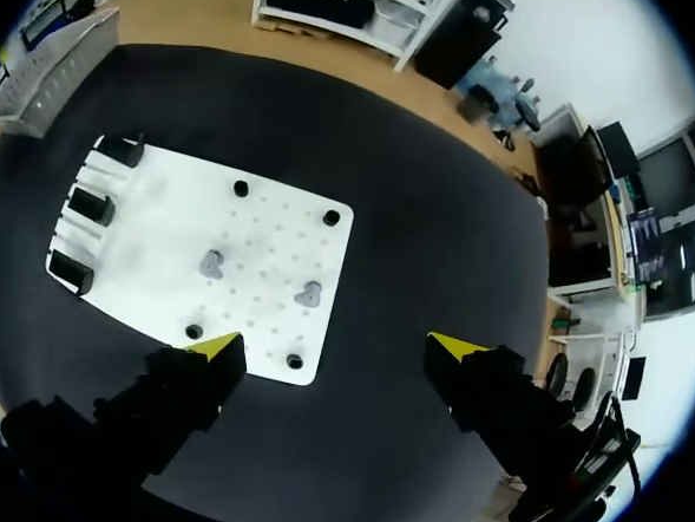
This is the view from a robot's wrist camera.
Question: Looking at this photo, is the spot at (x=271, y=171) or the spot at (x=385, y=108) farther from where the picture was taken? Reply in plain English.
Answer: The spot at (x=385, y=108) lies farther out.

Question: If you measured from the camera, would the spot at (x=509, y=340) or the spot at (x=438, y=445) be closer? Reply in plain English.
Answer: The closer one is the spot at (x=438, y=445).

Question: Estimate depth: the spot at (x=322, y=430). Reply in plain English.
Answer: It's 18.5 centimetres away.

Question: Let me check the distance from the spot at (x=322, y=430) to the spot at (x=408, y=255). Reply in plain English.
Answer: About 18.6 centimetres.

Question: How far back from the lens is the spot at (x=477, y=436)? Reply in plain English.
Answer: About 23.9 centimetres.

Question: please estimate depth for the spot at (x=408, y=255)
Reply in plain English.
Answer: Approximately 24.2 centimetres.

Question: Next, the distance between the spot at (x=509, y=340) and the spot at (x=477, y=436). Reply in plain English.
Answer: The distance is about 14.0 centimetres.

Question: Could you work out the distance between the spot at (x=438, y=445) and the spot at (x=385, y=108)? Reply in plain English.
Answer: approx 41.9 centimetres

